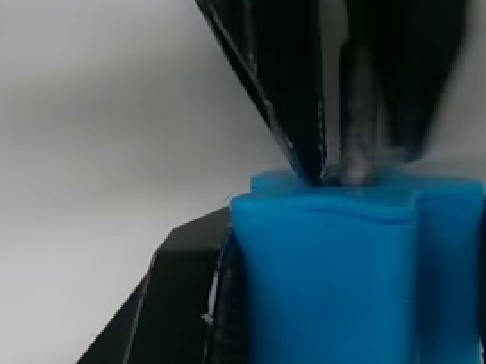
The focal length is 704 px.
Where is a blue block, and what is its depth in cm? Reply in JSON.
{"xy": [359, 308], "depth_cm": 8.0}
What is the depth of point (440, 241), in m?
0.085
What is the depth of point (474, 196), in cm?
8.6
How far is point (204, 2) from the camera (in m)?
0.078
